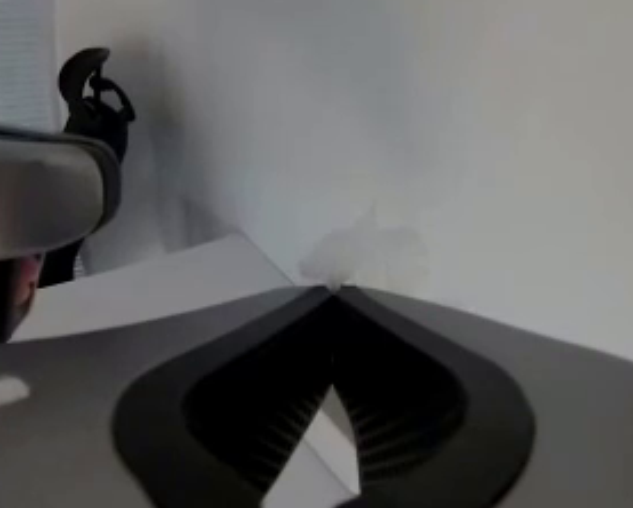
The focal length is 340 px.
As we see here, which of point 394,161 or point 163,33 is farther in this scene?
point 163,33

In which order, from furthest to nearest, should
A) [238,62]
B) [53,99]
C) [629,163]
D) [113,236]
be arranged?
1. [113,236]
2. [53,99]
3. [238,62]
4. [629,163]

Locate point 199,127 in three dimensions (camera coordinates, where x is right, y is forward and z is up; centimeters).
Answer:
(-25.3, 68.3, 25.5)

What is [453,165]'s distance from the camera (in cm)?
26.3

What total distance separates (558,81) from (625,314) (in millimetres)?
169

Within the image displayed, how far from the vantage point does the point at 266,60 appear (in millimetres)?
415

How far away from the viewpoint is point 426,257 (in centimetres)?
32.2

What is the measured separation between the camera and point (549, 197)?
0.214 metres

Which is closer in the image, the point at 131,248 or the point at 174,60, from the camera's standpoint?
the point at 174,60

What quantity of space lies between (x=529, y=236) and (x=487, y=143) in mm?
77

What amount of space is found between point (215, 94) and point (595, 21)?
1.936ft

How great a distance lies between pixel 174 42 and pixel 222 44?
11.62 inches

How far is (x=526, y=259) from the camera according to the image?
0.811ft

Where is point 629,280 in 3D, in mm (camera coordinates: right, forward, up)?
(204, 192, -35)

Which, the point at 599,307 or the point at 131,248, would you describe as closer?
the point at 599,307

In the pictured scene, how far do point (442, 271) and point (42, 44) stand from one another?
116.0 centimetres

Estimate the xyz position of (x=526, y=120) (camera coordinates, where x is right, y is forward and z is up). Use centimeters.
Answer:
(14.6, 20.2, 8.2)

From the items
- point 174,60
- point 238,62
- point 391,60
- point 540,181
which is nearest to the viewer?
point 540,181

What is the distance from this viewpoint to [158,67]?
837mm

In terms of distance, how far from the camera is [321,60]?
0.334m

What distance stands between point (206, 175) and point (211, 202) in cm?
6.0

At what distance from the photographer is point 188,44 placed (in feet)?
2.030

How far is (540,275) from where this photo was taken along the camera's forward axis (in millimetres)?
243
